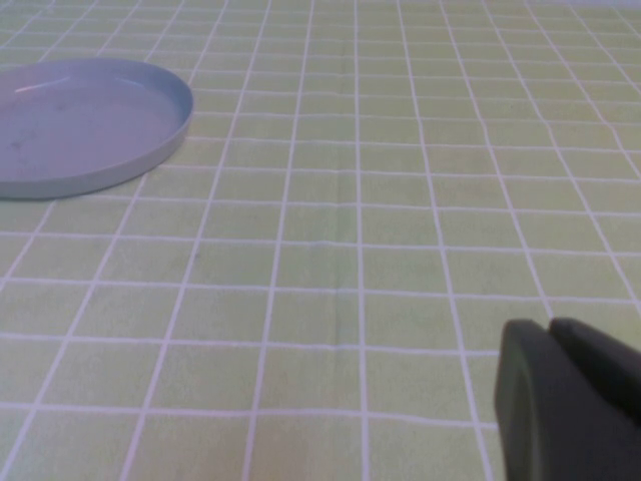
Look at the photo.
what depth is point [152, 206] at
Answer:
Close to 38.1 cm.
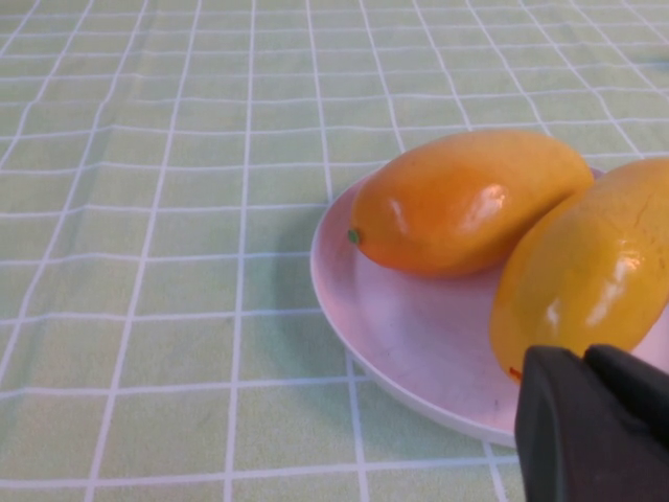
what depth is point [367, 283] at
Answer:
Close to 30.3 cm.
